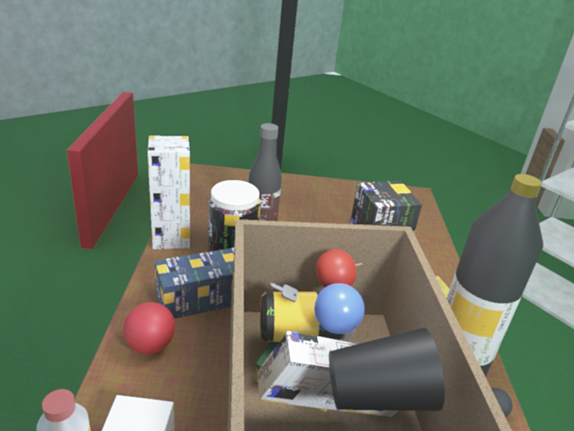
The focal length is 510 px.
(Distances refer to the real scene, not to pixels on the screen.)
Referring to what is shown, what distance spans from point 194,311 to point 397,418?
0.336 metres

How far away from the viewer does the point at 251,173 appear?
3.004ft

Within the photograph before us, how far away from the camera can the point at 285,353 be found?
57.0 centimetres

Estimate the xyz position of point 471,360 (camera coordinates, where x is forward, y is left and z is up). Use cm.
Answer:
(54.7, -19.7, -15.5)

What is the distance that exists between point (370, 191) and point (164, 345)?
1.228 feet

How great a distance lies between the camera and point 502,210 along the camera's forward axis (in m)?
0.624

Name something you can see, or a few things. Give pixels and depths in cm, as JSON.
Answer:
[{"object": "cup", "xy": [388, 374], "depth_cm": 50.8}, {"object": "bottle", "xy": [497, 268], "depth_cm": 63.1}, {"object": "ball", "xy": [339, 309], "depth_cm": 63.0}, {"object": "key", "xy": [287, 292], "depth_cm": 69.5}]

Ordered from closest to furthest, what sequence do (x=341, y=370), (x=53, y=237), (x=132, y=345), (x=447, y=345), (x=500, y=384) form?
(x=341, y=370), (x=447, y=345), (x=132, y=345), (x=500, y=384), (x=53, y=237)

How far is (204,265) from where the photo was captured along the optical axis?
2.631 feet

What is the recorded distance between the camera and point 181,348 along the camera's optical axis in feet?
2.438

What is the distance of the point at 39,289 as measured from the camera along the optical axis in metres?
2.067

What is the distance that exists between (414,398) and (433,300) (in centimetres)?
16.2

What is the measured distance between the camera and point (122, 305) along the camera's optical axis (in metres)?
0.807

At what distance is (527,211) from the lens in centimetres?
61.1

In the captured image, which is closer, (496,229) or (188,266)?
(496,229)

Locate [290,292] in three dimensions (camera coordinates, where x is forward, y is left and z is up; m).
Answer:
(0.698, -0.005, -0.104)

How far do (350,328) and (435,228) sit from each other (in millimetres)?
522

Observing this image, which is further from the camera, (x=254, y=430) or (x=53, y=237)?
(x=53, y=237)
